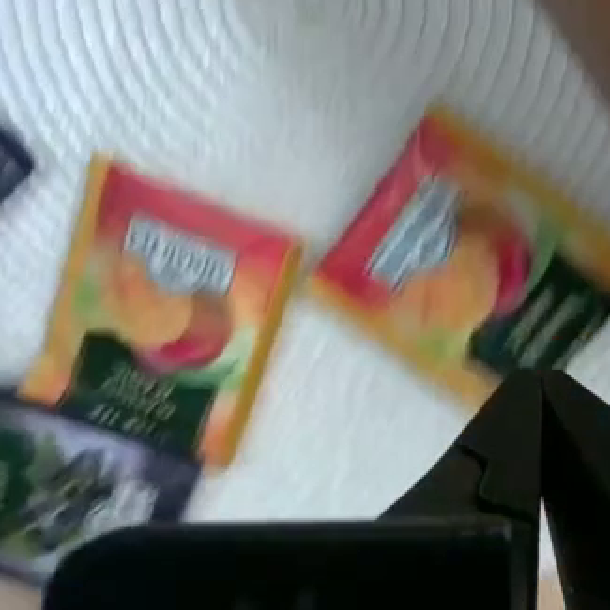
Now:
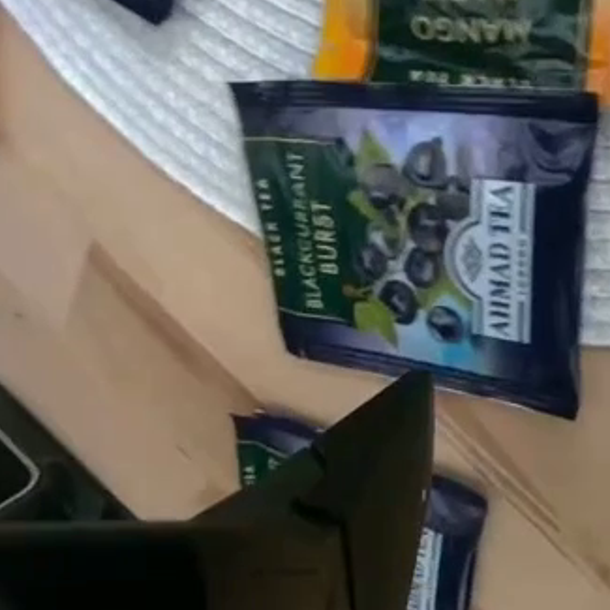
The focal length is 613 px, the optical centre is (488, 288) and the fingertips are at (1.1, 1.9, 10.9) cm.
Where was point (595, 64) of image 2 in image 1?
[205, 443]
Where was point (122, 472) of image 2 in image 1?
out of view
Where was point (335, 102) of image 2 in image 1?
[32, 411]
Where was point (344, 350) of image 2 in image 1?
out of view
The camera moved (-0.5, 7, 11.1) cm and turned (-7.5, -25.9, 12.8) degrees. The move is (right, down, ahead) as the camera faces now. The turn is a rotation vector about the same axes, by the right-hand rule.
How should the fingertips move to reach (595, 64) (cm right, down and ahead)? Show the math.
Same point in image 1: (205, 443)
Lens distortion: small
Corrected for the turn = (205, 443) rotated by (7.5, 25.9, -12.8) degrees = (529, 373)
Disparity in y = 373 - 64 = 309 px
Pixels from centre = 373 - 288 = 85 px
Depth = (focal length * move down - pixels from centre * move ahead) / disparity = (613 * 7 - 85 * 11.1) / 309 = (4291 - 943.5) / 309 = 3347.5 / 309 = 10.8 cm
Right of the camera = (x - centre x) * depth / focal length = (595 - 488) * 10.8 / 613 = 1.9 cm
Down from the camera = (y - centre y) * depth / focal length = (64 - 288) * 10.8 / 613 = -3.9 cm
From the fingertips = (right, down, depth) - fingertips = (1.9, -3.9, 10.8) - (1.1, 1.9, 10.9) = (0.8, -5.8, -0.1) cm
Would the fingertips close on that exact spot? no
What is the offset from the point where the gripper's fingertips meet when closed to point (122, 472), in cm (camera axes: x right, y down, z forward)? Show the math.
Same point in image 1: out of view, so can't triangulate
Depth ~ 21.9 cm
Right of the camera = (x - centre x) * depth / focal length = (122 - 488) * 21.9 / 613 = -13.1 cm
Down from the camera = (y - centre y) * depth / focal length = (472 - 288) * 21.9 / 613 = 6.6 cm
From the fingertips = (right, down, depth) - fingertips = (-13.1, 6.6, 21.9) - (1.1, 1.9, 10.9) = (-14.2, 4.7, 11.0) cm
Would the fingertips close on that exact spot? no
